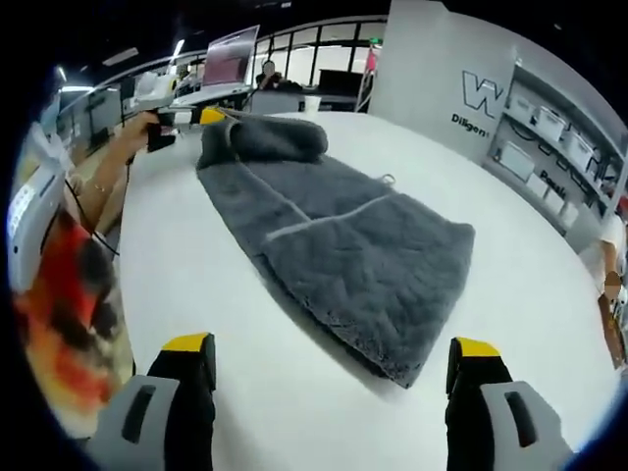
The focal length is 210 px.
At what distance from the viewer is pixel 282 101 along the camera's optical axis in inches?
78.50

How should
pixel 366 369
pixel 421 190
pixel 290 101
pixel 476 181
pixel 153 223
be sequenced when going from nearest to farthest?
pixel 366 369
pixel 153 223
pixel 421 190
pixel 476 181
pixel 290 101

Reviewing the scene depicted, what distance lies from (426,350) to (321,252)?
11.6cm

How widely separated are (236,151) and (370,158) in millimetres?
297

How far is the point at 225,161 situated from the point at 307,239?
27.6 cm

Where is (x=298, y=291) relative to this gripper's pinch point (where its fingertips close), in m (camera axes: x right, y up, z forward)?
(-0.031, 0.020, 0.025)

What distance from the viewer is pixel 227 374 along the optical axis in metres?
0.121

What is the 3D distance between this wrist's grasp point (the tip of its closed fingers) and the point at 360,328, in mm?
14

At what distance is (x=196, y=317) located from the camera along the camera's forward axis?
148 mm

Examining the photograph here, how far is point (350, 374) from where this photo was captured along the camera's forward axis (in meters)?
0.136

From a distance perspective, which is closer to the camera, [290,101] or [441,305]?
[441,305]

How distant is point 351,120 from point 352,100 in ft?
6.730

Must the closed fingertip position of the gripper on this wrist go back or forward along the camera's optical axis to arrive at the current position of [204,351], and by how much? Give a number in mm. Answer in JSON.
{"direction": "back", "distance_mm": 52}

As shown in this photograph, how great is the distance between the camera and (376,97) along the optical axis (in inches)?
86.90

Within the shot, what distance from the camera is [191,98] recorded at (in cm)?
40.4

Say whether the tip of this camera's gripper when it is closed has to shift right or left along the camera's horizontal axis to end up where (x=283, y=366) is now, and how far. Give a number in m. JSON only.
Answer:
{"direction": "left", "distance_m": 0.043}

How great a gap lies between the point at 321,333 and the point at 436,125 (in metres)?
2.808

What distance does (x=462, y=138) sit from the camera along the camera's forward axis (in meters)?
1.879

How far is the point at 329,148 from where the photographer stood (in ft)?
1.518

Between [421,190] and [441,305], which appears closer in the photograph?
[441,305]

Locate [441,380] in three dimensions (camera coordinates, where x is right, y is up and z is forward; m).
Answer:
(0.101, -0.118, 0.132)

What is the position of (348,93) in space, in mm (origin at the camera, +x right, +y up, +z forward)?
(348, 2202, 2438)

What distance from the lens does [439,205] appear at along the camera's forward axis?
34.2 cm

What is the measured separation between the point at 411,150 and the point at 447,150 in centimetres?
36.3

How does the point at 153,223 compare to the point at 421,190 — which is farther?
the point at 421,190

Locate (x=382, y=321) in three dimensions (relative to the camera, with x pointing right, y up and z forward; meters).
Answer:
(0.041, -0.055, 0.138)

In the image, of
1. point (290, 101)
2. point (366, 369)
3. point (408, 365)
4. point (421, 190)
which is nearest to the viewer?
point (408, 365)
